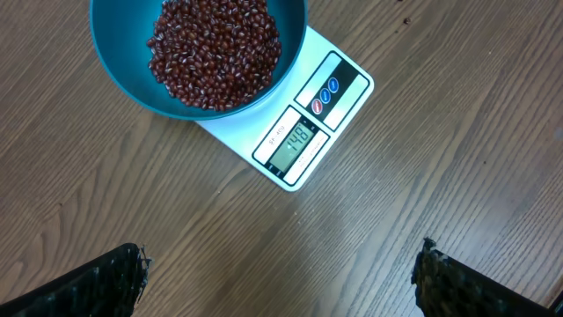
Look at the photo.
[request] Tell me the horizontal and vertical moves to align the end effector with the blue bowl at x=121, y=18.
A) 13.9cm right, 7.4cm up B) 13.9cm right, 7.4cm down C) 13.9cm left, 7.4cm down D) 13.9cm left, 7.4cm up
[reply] D)
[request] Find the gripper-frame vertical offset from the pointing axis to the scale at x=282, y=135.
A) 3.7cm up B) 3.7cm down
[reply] B)
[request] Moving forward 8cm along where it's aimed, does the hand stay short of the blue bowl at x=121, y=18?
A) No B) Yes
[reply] B)
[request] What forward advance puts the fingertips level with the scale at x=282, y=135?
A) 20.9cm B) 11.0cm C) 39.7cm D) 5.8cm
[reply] A)
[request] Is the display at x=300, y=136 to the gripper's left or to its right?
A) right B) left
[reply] A)
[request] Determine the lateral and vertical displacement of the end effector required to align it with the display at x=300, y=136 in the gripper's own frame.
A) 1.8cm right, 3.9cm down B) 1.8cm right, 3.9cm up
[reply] A)
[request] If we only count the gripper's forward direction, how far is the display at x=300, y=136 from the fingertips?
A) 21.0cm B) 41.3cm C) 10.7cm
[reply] A)
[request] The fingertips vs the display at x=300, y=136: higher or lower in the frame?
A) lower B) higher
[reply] A)
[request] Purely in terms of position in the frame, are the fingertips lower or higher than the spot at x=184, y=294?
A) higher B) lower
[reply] A)
